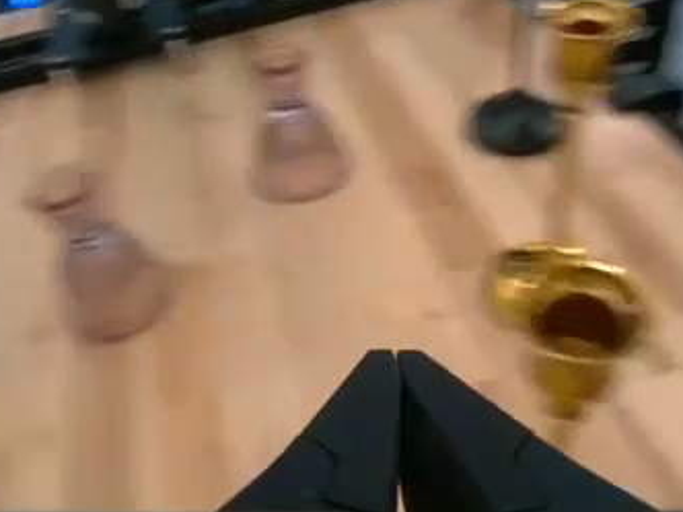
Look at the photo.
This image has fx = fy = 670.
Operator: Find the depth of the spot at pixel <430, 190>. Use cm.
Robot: 45 cm
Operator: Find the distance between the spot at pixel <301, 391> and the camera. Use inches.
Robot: 14 in
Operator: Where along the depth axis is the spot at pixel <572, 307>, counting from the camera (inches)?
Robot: 7 in
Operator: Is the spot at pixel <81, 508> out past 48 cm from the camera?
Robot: No
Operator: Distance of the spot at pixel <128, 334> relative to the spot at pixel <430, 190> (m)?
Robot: 0.22 m
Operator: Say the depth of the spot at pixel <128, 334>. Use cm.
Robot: 39 cm
